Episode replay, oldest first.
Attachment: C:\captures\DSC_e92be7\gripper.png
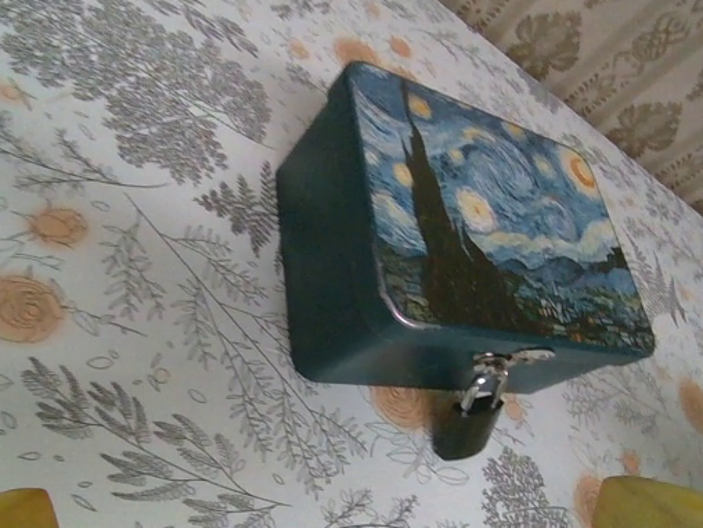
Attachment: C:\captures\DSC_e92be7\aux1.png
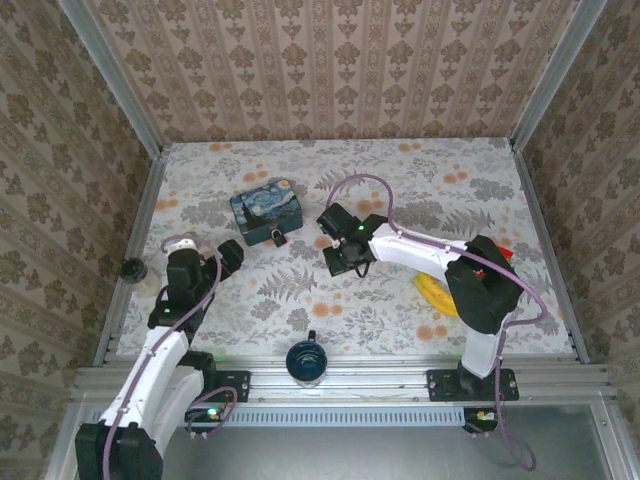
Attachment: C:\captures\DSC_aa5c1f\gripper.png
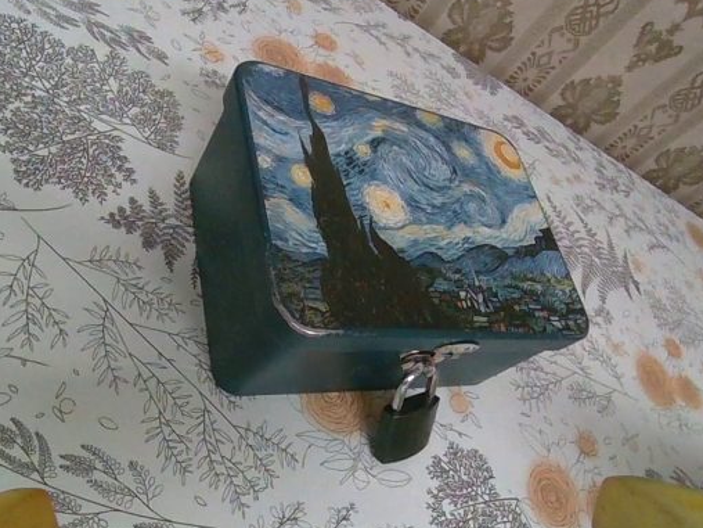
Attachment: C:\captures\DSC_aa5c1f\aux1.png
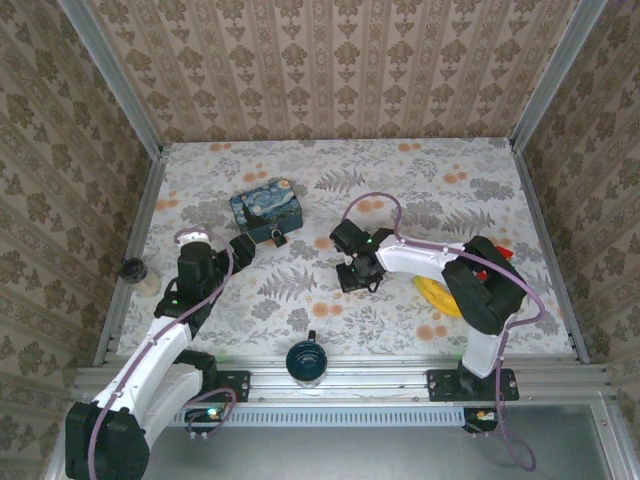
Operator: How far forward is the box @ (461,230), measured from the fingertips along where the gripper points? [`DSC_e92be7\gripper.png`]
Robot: 5.9 inches.
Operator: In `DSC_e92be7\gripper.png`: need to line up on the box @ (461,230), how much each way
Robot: Right: 2.4 inches, up: 0.2 inches.
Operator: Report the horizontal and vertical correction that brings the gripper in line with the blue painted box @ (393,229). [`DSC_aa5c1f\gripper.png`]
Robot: Right: 1.2 inches, up: 0.2 inches.
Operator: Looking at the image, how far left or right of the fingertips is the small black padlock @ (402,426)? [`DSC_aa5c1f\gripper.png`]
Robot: Right: 1.5 inches.
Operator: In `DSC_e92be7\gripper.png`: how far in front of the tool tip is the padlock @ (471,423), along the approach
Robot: 5.3 inches.
